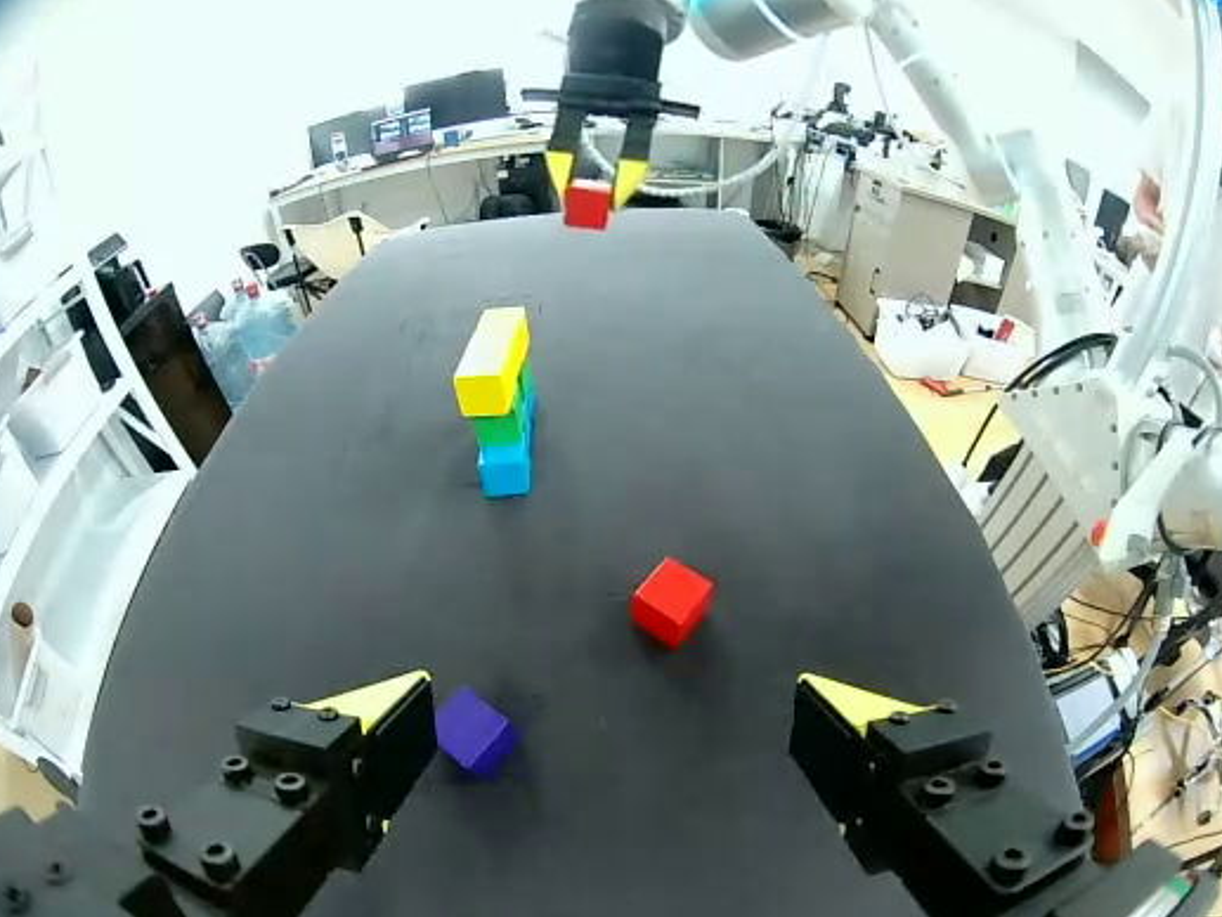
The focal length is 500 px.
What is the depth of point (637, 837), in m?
0.19
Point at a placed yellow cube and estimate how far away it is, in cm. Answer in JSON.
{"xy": [490, 360], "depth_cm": 29.4}
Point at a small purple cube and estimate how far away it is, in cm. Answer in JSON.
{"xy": [476, 736], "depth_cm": 20.2}
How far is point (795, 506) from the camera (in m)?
0.32
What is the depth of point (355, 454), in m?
0.37
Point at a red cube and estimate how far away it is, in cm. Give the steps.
Location: (674, 596)
Edge pixels: (649, 631), (693, 570)
Size in the image = sqrt((693 - 649)^2 + (631 - 570)^2) = 75 px
Real size ≈ 4.0 cm
Depth = focal length * real size / size in the image = 500 * 4.0 / 75 = 26.7 cm
